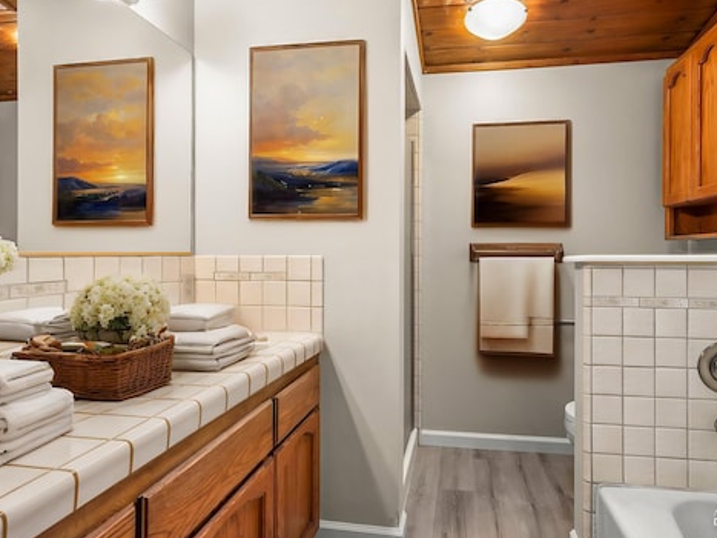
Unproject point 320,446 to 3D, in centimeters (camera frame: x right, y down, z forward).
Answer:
(-14, 68, 190)

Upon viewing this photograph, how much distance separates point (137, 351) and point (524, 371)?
2.29m

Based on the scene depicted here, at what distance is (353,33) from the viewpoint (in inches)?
72.4

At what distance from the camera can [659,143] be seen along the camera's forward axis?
255cm

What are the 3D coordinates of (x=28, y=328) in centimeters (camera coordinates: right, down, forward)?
(-85, 15, 132)

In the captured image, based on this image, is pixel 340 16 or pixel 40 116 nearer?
pixel 40 116

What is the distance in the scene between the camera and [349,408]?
6.23ft

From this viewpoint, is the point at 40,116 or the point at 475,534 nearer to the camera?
the point at 40,116

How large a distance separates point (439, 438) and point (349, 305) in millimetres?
1430

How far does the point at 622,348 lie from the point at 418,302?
56.1 inches

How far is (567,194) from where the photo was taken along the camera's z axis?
2.66 m

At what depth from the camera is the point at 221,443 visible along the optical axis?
45.0 inches

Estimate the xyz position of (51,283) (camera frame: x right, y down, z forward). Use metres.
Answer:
(-0.89, 0.04, 1.47)

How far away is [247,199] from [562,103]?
1904mm

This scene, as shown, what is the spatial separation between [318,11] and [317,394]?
1.49 meters

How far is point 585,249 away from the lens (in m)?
2.66

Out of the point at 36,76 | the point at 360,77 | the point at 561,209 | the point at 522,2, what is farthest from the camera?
the point at 561,209

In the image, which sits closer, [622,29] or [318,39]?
[318,39]

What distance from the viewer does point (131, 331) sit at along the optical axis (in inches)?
44.2

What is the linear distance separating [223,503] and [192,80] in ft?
5.28

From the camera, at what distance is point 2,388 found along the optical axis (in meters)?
0.74

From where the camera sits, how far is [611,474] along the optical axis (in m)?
1.59

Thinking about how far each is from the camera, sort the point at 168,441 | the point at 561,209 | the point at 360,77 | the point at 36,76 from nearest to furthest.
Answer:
the point at 168,441 → the point at 36,76 → the point at 360,77 → the point at 561,209
